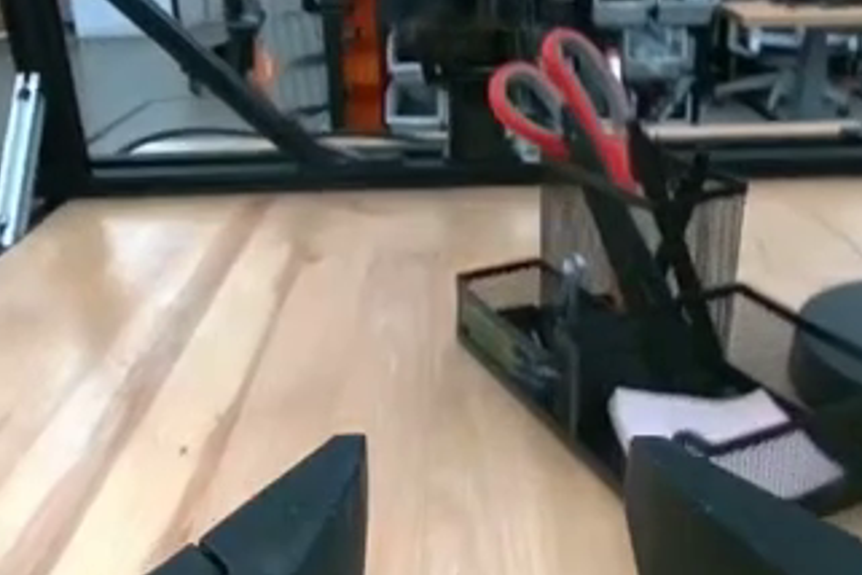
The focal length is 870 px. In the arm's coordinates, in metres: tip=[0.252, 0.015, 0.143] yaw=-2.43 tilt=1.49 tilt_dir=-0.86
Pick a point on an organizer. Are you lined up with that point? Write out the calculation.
Organizer: pixel (678, 374)
Spot straight below the gripper: below the picture
Offset right in the picture: about 0.108 m
Offset up in the picture: about 0.266 m
Picture right, in the arm's axes = (cos(yaw), sin(yaw)) = (cos(-2.43), sin(-2.43)) = (-0.757, -0.653)
Picture up, in the arm's axes = (-sin(yaw), cos(yaw)) = (0.653, -0.757)
Move = offset right * picture right + offset up * picture up = 0.108 * (-0.757, -0.653) + 0.266 * (0.653, -0.757) = (0.092, -0.272) m
Goal = tip + move = (0.252, 0.015) + (0.092, -0.272) = (0.344, -0.257) m
Distance to move = sqrt(0.092^2 + (-0.272)^2) = 0.287 m
Lined up (within 0.02 m)? 0.287 >= 0.02, so no
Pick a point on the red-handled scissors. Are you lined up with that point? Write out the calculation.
Red-handled scissors: pixel (576, 100)
Spot straight below the gripper: below the picture
Offset right in the picture: about 0.073 m
Offset up in the picture: about 0.360 m
Picture right, in the arm's axes = (cos(yaw), sin(yaw)) = (cos(-2.43), sin(-2.43)) = (-0.757, -0.653)
Picture up, in the arm's axes = (-sin(yaw), cos(yaw)) = (0.653, -0.757)
Move = offset right * picture right + offset up * picture up = 0.073 * (-0.757, -0.653) + 0.360 * (0.653, -0.757) = (0.180, -0.320) m
Goal = tip + move = (0.252, 0.015) + (0.180, -0.320) = (0.432, -0.305) m
Distance to move = sqrt(0.180^2 + (-0.320)^2) = 0.367 m
Lined up (within 0.02 m)? 0.367 >= 0.02, so no
